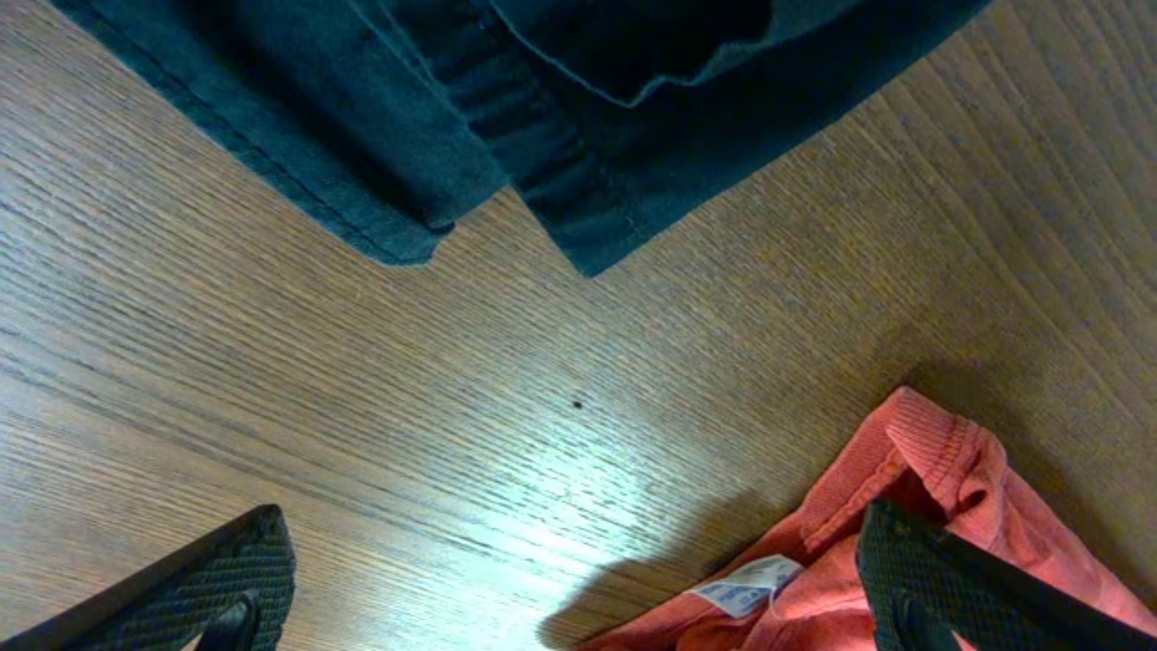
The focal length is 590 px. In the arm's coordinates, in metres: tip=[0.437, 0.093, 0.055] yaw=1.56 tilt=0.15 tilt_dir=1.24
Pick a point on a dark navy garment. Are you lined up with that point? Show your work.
Dark navy garment: pixel (597, 125)
Spot straight below the gripper: (541, 339)
Error right in the image ~ 0.006 m
Error up in the image ~ 0.060 m
Image right, in the arm's axes = (cos(yaw), sin(yaw)) = (cos(1.56), sin(1.56)) = (0.011, 1.000)
Image up, in the arm's axes = (-sin(yaw), cos(yaw)) = (-1.000, 0.011)
Move = error right * image right + error up * image up = 0.006 * (0.011, 1.000) + 0.060 * (-1.000, 0.011) = (-0.060, 0.007) m
New position = tip + move = (0.437, 0.093) + (-0.060, 0.007) = (0.377, 0.100) m
Length of the move = sqrt((-0.060)**2 + 0.007**2) = 0.060 m
Lined up (within 0.02 m)? 0.060 >= 0.02, so no
